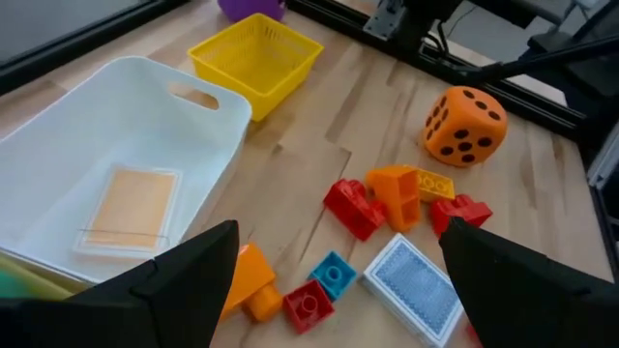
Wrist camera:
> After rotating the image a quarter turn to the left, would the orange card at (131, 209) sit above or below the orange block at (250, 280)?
below
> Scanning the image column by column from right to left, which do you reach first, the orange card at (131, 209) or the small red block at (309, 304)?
the small red block
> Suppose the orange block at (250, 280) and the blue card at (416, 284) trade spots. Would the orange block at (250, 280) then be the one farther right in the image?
yes
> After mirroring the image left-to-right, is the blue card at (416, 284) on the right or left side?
left
